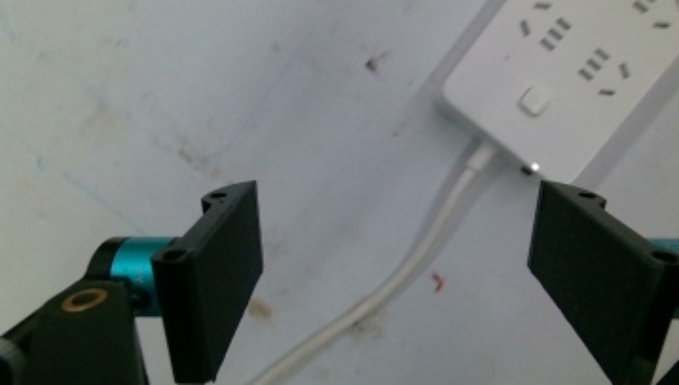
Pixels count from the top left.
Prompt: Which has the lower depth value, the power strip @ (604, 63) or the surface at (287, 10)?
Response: power strip @ (604, 63)

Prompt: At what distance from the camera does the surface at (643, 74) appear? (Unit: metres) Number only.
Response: 0.203

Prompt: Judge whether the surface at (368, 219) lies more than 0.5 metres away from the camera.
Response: nope

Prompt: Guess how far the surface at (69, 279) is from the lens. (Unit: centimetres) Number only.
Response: 27.2

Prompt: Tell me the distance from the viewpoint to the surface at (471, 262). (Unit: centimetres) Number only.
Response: 24.5

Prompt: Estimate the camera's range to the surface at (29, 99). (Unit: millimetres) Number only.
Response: 267

